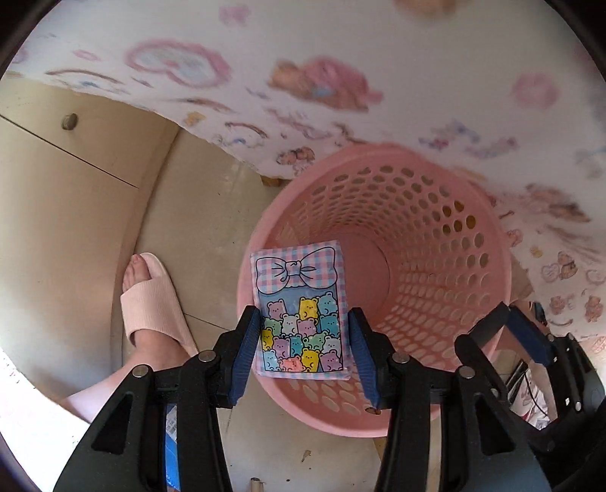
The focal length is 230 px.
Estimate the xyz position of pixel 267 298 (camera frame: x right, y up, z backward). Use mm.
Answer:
(-17, -23, -115)

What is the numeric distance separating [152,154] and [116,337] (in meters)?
0.333

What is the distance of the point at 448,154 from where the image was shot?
0.235 ft

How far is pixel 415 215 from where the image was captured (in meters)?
0.245

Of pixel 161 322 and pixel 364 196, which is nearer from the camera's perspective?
pixel 364 196

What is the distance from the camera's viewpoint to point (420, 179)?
18.4 centimetres

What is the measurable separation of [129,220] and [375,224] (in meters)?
0.387

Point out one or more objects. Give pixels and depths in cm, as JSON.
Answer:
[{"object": "ribbed pink slipper", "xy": [152, 303], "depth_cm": 29.0}, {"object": "flat rectangular packet", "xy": [301, 312], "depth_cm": 10.9}]

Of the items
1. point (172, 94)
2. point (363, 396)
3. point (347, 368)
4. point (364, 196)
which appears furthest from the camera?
point (364, 196)

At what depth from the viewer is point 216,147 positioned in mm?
355

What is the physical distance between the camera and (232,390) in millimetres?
64

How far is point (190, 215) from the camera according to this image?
13.79 inches

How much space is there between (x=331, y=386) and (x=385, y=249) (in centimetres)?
22.7

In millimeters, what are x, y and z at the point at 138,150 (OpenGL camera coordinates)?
(-246, 155, -263)

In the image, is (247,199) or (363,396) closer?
(363,396)

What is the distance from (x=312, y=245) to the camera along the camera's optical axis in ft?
0.380

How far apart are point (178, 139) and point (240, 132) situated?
30.2 centimetres

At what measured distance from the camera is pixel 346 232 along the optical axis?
34.2 centimetres
